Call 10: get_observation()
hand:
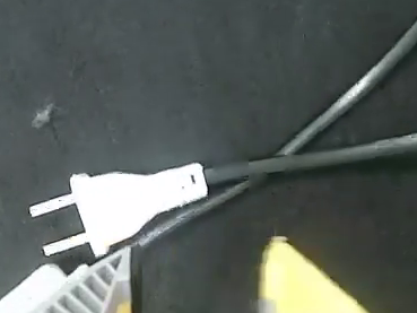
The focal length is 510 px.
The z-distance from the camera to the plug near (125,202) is 5.9 in.
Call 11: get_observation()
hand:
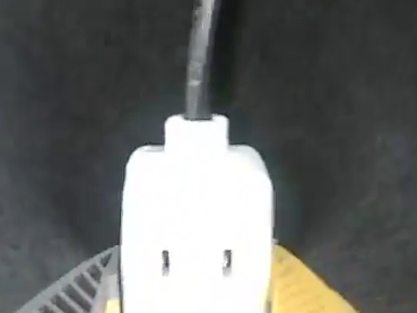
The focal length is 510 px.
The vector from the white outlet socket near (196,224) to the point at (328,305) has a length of 1.2 in.
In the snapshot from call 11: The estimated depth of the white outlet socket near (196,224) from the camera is 4.1 in.
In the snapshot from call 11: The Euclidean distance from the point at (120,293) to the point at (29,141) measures 1.5 in.
